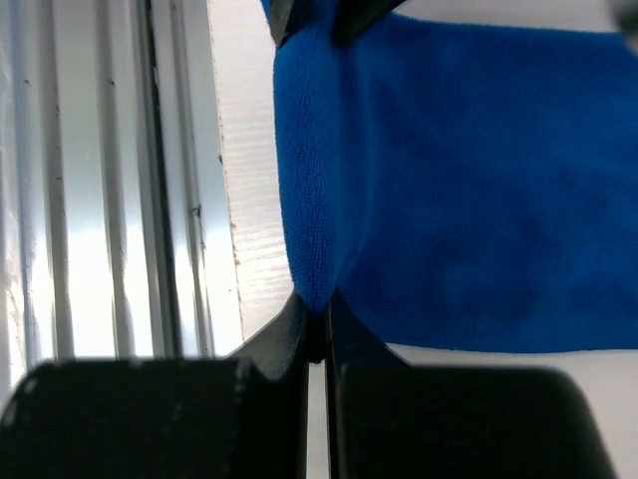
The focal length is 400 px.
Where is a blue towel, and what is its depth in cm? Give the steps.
Pixel: (460, 159)
Edge pixels: (456, 24), (456, 348)
Apparent span = 348 - 24 = 324 px
Real span ≈ 15.6 cm
Depth = focal length · real span / apparent span = 400 · 15.6 / 324 = 19.3 cm
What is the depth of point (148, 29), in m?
0.213
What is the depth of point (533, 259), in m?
0.185
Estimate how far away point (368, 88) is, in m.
0.181
